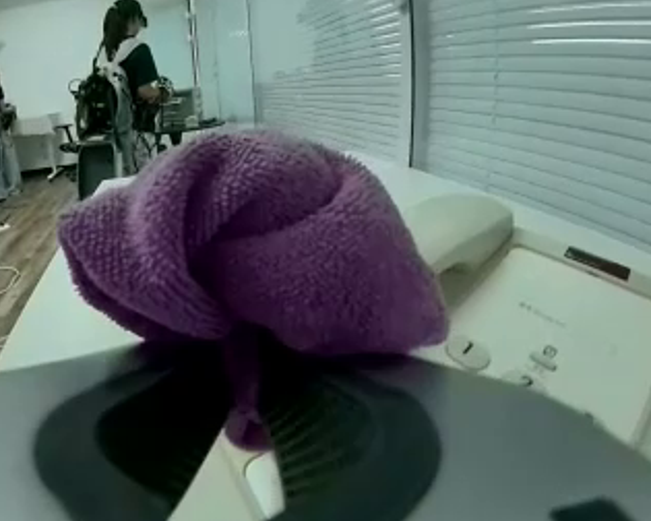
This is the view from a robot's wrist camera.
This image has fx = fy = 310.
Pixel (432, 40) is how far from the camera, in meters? 0.481 m.
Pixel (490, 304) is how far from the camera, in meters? 0.161 m.
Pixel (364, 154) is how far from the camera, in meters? 0.742 m.
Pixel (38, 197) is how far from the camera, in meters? 2.323 m.
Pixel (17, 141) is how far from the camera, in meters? 2.508 m.
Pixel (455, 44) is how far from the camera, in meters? 0.447 m.
